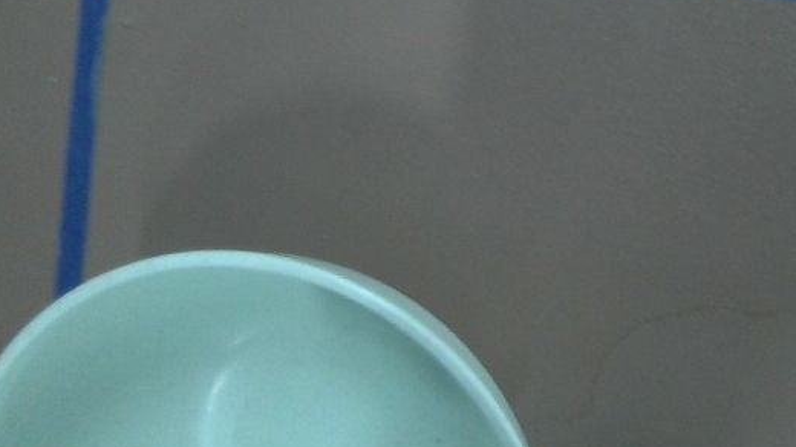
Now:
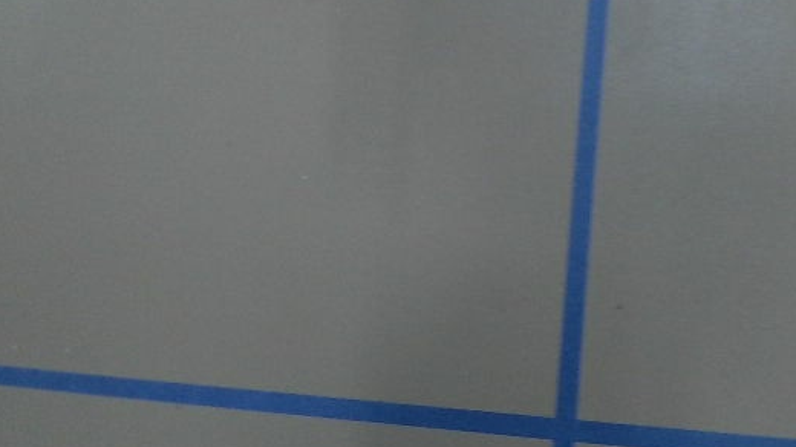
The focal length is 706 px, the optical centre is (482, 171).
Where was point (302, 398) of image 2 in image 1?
out of view
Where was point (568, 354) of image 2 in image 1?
out of view
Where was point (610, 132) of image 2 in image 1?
out of view
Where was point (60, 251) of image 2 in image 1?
out of view
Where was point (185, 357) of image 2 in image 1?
out of view
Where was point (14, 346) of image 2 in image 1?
out of view
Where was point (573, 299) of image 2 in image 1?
out of view
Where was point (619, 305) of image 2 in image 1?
out of view
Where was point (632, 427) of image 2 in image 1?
out of view
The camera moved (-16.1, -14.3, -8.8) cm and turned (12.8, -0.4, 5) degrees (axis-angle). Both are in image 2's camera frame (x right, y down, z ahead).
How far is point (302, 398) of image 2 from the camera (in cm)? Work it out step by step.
Same point in image 1: out of view, so can't triangulate
Depth by eye ~ 34.7 cm
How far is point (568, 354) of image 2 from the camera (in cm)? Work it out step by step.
Same point in image 1: out of view, so can't triangulate
Depth by eye ~ 33.0 cm
